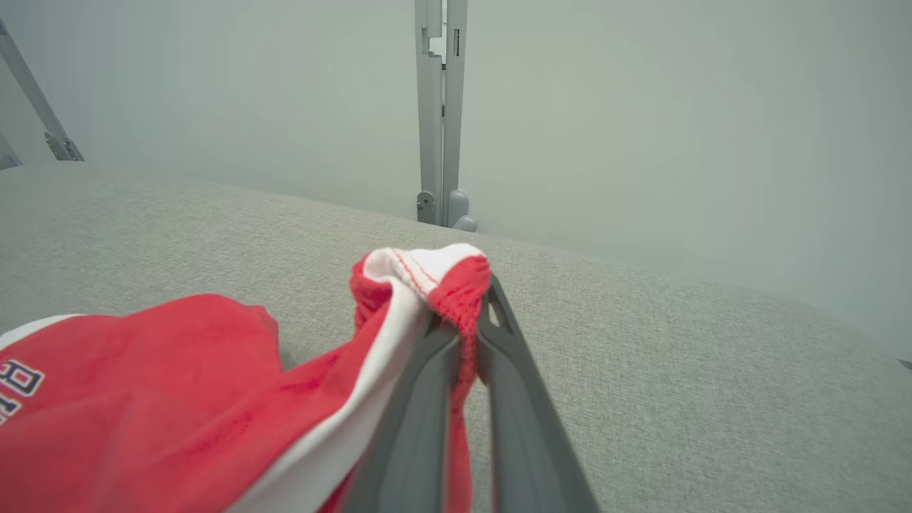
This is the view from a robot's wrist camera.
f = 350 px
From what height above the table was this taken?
0.184 metres
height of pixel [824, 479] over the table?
0.000 metres
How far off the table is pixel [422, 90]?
0.069 metres
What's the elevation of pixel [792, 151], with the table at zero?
0.064 metres
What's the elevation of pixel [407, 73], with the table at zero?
0.093 metres
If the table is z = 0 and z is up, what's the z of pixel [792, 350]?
0.000 metres
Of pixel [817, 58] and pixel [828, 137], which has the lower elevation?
pixel [828, 137]
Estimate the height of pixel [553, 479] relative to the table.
0.130 metres
